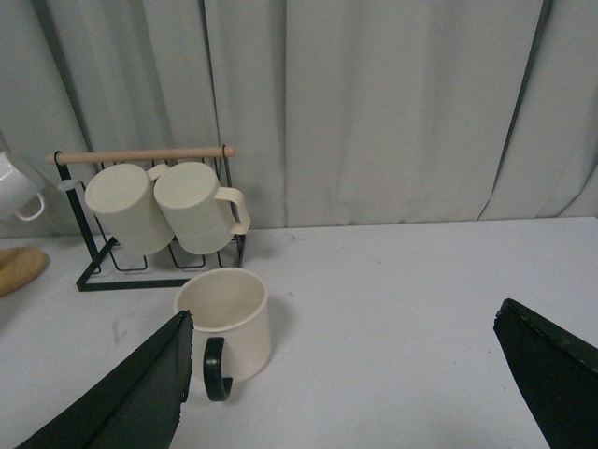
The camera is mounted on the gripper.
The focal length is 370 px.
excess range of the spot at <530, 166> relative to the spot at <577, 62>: 9.6 centimeters.
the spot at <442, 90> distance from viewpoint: 50.5 centimeters.
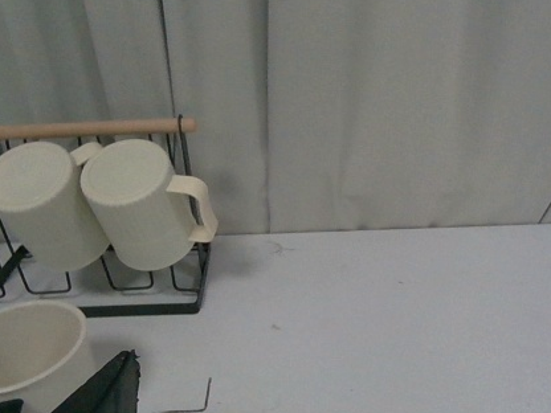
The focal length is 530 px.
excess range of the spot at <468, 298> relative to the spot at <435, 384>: 9.7 centimeters.
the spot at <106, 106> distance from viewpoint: 55.6 centimeters.
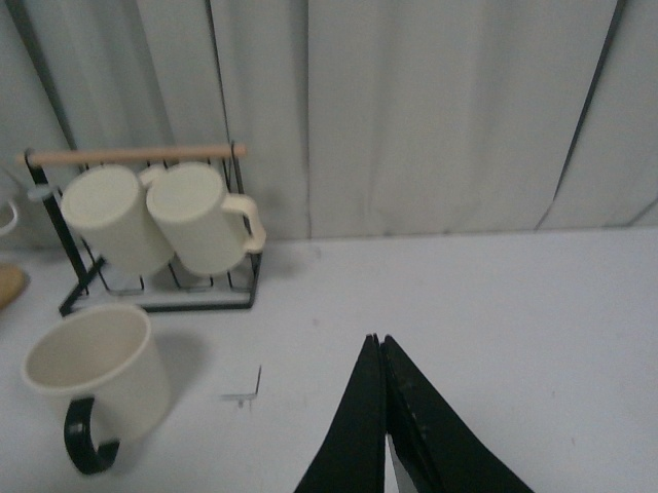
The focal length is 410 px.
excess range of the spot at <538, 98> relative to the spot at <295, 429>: 12.3 centimeters.
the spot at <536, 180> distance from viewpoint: 54.5 centimeters.
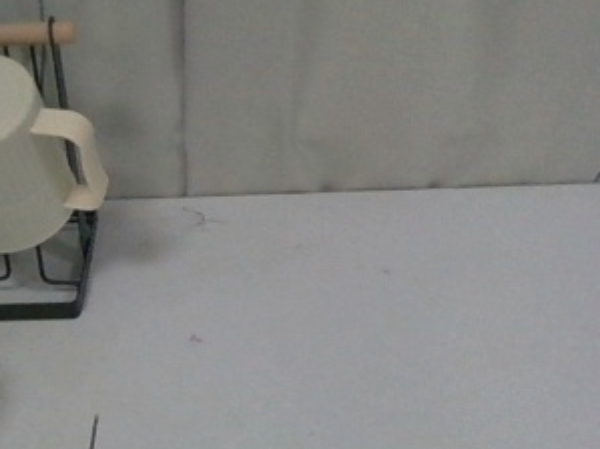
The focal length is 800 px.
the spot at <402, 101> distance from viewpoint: 60.2 centimeters.
